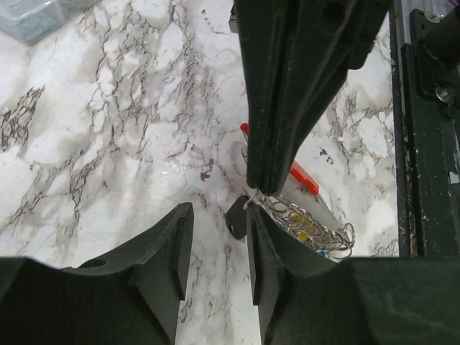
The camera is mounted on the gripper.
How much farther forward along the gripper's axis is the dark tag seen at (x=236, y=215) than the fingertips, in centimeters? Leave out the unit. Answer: 5.1
